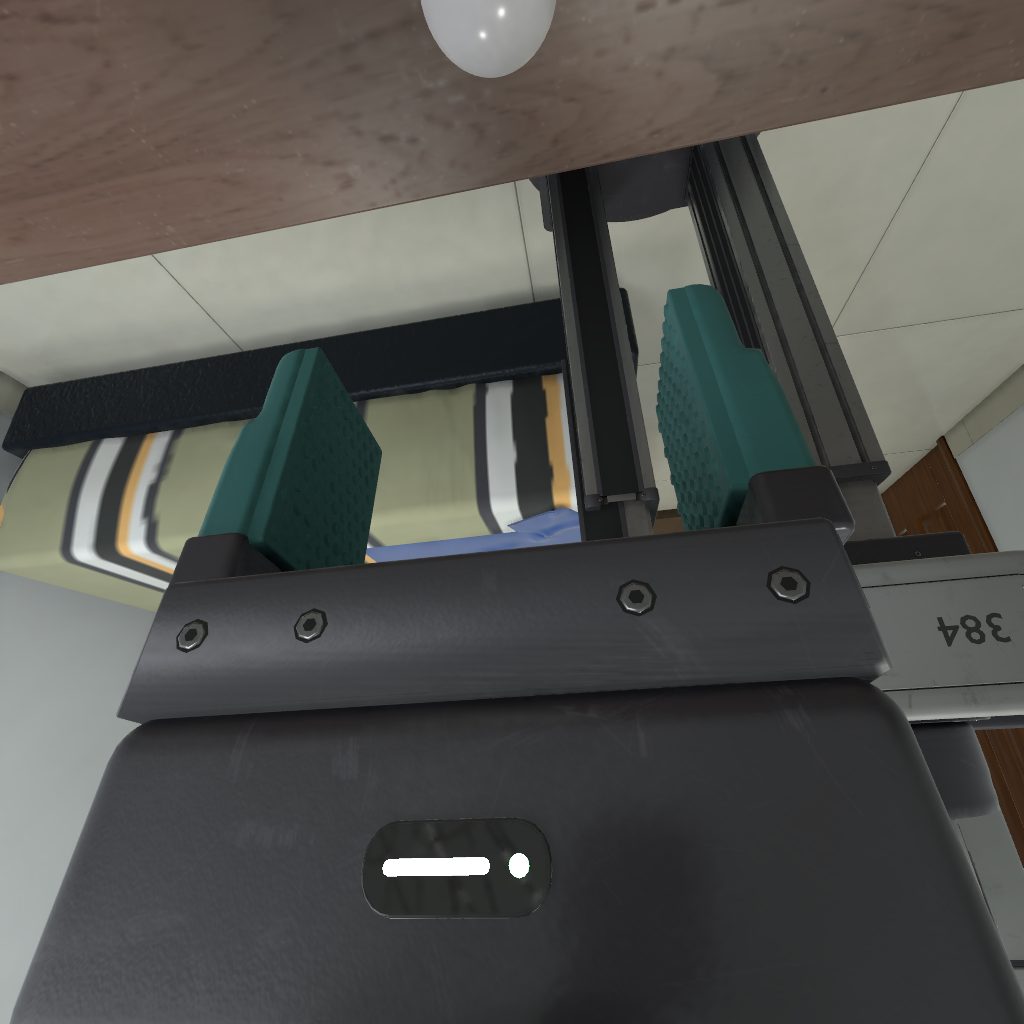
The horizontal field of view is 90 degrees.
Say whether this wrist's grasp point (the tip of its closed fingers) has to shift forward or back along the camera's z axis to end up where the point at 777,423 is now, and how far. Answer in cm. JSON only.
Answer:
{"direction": "back", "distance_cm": 4.6}

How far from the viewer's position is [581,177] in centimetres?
80.9

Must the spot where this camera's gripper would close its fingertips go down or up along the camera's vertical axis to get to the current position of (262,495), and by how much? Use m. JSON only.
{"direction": "down", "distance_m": 0.029}

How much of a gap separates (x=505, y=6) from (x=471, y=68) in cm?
2.9

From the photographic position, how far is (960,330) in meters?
1.639

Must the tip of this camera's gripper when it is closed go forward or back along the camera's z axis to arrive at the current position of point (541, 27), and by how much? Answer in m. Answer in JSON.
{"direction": "forward", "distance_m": 0.089}

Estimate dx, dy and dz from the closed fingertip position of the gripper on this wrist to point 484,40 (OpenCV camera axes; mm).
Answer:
(-9, -163, 85)

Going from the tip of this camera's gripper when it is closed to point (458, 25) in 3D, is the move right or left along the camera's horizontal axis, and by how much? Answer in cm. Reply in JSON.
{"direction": "left", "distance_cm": 1.9}

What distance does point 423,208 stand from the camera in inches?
46.38

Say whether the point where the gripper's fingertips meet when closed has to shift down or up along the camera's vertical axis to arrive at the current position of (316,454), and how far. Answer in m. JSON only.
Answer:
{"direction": "down", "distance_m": 0.020}

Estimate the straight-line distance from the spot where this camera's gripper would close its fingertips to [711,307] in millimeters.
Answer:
50

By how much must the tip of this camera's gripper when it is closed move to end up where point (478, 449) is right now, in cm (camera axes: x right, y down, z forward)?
(-7.8, -11.8, 110.3)

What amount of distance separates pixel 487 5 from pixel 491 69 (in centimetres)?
2.5

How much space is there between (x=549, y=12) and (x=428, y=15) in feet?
0.167

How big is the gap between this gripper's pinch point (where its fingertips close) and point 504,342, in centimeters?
126.7

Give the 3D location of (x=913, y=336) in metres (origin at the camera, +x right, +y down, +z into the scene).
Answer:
(1.299, -0.568, 1.654)

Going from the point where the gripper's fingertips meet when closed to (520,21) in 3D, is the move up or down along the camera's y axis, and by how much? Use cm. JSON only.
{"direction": "up", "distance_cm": 16.8}

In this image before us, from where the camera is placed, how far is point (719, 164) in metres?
0.769

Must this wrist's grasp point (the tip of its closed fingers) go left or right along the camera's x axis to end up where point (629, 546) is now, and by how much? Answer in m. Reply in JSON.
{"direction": "right", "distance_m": 0.018}

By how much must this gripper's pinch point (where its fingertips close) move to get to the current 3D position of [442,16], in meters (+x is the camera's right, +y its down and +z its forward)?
(-0.026, -0.171, 0.082)
